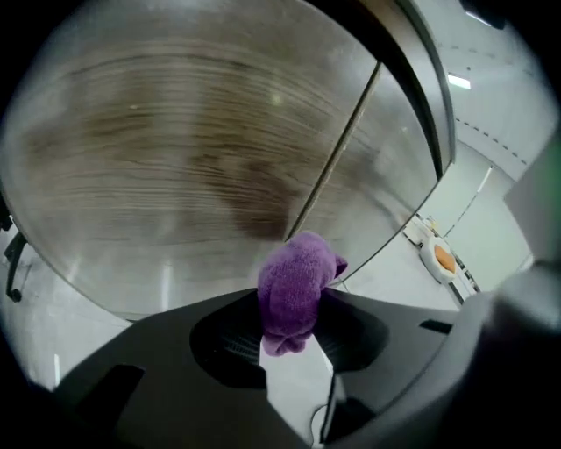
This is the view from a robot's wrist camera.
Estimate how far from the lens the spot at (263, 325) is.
roughly 8.1 cm
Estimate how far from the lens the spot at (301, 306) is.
roughly 7.1 cm
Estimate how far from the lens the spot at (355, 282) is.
roughly 75.5 cm
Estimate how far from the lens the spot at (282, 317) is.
roughly 7.3 cm
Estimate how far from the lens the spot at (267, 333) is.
roughly 8.2 cm
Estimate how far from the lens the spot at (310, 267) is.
roughly 7.7 cm
